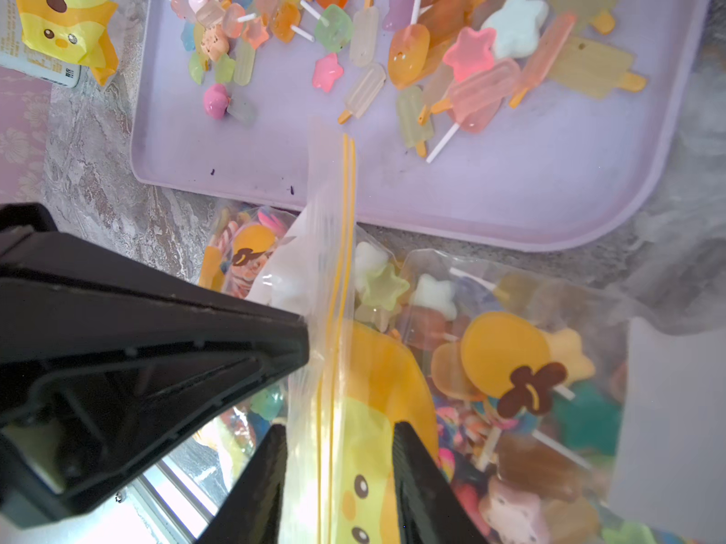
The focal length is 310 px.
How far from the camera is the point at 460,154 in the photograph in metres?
0.151

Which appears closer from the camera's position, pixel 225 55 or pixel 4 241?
pixel 4 241

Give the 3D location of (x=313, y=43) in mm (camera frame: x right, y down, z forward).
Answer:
(-33, -138, 193)

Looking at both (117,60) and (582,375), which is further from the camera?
(117,60)

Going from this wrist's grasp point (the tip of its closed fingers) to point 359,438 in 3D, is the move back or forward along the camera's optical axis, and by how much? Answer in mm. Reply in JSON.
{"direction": "forward", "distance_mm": 27}

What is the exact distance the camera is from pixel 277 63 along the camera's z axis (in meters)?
0.207

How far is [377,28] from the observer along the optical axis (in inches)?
6.72

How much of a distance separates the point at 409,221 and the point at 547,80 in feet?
0.256

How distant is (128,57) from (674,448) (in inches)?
19.50

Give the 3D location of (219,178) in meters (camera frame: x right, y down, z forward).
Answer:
(-0.116, -0.070, 0.234)

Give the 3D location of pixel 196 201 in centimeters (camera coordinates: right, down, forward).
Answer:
(-14.6, -5.7, 25.3)

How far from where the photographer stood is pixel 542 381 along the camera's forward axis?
0.102 m

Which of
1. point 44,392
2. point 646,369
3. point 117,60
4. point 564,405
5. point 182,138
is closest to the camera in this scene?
point 44,392

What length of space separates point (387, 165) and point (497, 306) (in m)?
0.087

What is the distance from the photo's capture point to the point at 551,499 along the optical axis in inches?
4.84

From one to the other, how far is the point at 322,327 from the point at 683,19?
15.9 centimetres

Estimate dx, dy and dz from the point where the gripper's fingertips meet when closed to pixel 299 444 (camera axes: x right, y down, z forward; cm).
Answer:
(-1.4, 0.7, 0.9)

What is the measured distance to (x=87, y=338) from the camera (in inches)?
2.48

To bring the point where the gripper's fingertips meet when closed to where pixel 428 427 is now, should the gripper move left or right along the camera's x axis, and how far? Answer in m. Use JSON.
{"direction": "right", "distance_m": 0.031}

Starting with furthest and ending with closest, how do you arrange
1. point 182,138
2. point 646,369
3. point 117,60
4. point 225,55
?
point 117,60 → point 182,138 → point 225,55 → point 646,369

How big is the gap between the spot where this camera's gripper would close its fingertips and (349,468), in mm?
37

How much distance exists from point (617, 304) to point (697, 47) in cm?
8.8

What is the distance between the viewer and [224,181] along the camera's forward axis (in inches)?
9.12

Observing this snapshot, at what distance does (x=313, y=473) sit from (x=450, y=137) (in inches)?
5.78

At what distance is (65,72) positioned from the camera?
0.366 metres

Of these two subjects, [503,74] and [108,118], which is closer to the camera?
[503,74]

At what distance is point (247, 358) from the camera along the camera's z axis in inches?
3.86
